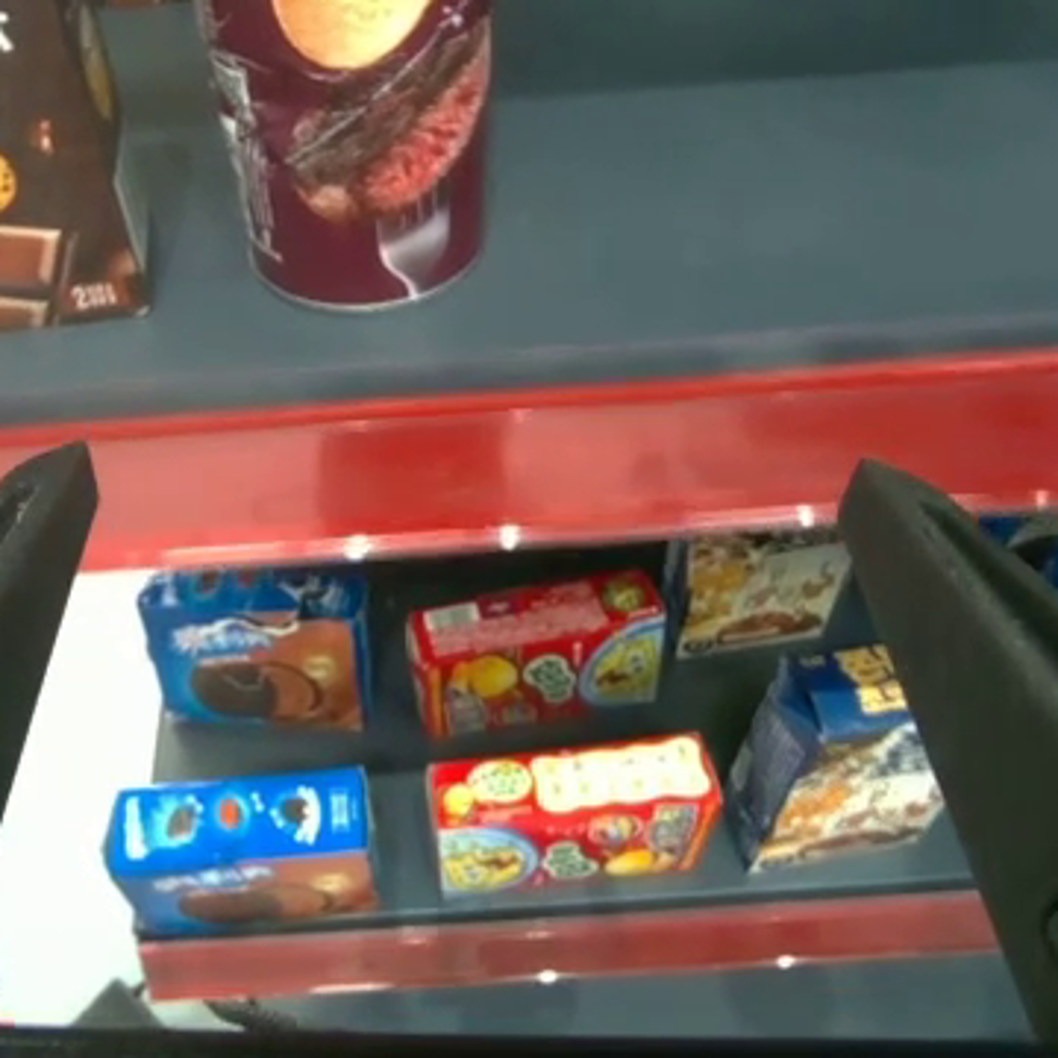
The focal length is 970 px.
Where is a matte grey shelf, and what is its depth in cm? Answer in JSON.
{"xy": [777, 204], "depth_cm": 27.6}
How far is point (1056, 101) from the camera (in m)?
0.306
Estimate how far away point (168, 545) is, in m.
0.250
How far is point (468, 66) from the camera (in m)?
0.220
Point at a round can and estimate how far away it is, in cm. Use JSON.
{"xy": [345, 177], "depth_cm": 23.0}
